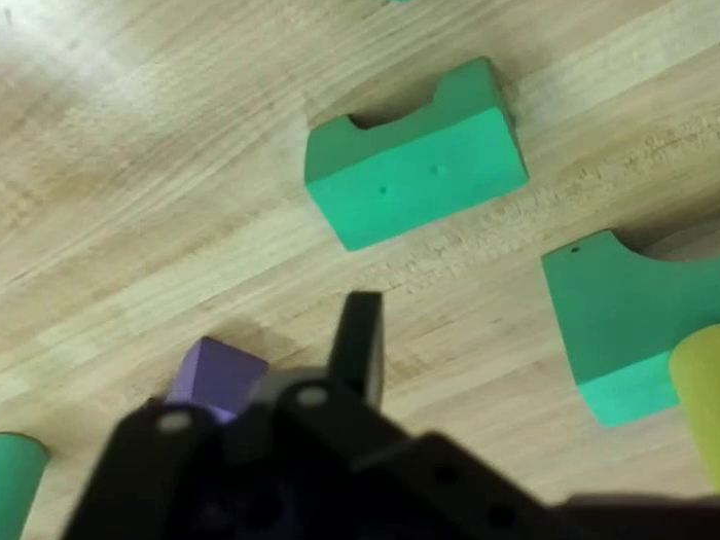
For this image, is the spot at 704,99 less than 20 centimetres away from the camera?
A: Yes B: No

B

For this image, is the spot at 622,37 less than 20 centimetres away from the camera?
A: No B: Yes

A

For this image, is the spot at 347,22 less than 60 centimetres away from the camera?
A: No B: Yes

B

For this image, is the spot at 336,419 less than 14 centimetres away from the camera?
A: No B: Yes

B

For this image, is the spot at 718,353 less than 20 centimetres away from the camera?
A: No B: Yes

A

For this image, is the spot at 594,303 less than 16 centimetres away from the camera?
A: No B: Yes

A

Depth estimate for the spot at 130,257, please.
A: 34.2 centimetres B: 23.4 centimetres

A

